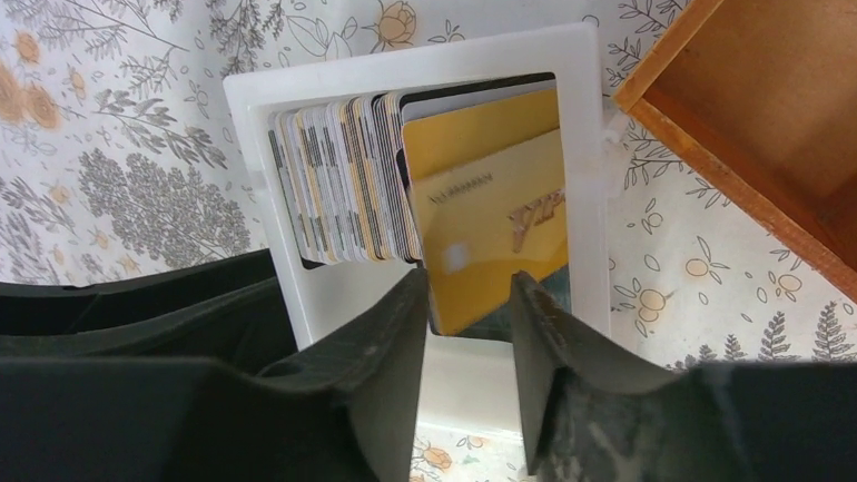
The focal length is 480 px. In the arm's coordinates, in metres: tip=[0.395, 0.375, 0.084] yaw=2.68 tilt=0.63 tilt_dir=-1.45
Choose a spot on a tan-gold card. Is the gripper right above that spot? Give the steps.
Tan-gold card: pixel (490, 204)
Going straight down, the gripper lands at: (476, 270)
Gap right in the image ≈ 0.003 m
Gap up in the image ≈ 0.021 m
Image right, in the arm's axes = (cos(yaw), sin(yaw)) = (cos(2.68), sin(2.68)) = (-0.895, 0.445)
Image up, in the arm's axes = (-sin(yaw), cos(yaw)) = (-0.445, -0.895)
Move = gap right × image right + gap up × image up = 0.003 × (-0.895, 0.445) + 0.021 × (-0.445, -0.895) = (-0.012, -0.017) m
New position = tip + move = (0.395, 0.375) + (-0.012, -0.017) = (0.383, 0.358) m
Distance to move = √((-0.012)² + (-0.017)²) = 0.021 m
Lined up (within 0.02 m)? 0.021 ≥ 0.02, so no
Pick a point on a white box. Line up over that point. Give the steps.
White box: pixel (245, 148)
Going straight down, the gripper lands at: (476, 270)
Gap right in the image ≈ -0.080 m
Gap up in the image ≈ 0.036 m
Image right, in the arm's axes = (cos(yaw), sin(yaw)) = (cos(2.68), sin(2.68)) = (-0.895, 0.445)
Image up, in the arm's axes = (-sin(yaw), cos(yaw)) = (-0.445, -0.895)
Move = gap right × image right + gap up × image up = -0.080 × (-0.895, 0.445) + 0.036 × (-0.445, -0.895) = (0.056, -0.068) m
New position = tip + move = (0.395, 0.375) + (0.056, -0.068) = (0.451, 0.307) m
Distance to move = √(0.056² + (-0.068)²) = 0.088 m
Already lined up (within 0.02 m)? 0.088 ≥ 0.02, so no
